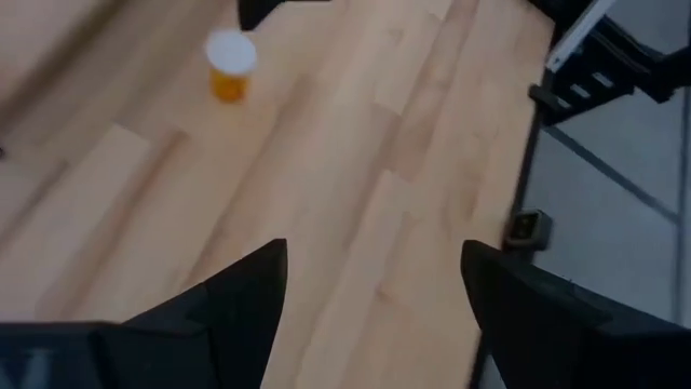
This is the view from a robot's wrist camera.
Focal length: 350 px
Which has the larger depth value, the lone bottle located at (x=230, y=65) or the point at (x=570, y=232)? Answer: the point at (x=570, y=232)
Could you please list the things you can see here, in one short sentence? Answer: There is a small orange bottle with a white lid, a wooden tabletop, black gripper fingers, some dark equipment by the table's edge and a grey floor.
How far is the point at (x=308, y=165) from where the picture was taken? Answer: 39.9 cm
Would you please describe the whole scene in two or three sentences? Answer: The camera looks down at a light wooden tabletop with a plank pattern, with black gripper fingers at the bottom of the view. A small orange container with a white lid stands on the table towards the upper left. On the right, dark equipment sits by the table's edge, with a grey floor beyond it.
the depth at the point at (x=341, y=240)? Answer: 39.4 cm
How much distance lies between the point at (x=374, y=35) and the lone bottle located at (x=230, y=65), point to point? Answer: 23.2 cm
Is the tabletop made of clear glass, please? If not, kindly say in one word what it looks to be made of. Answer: Wood
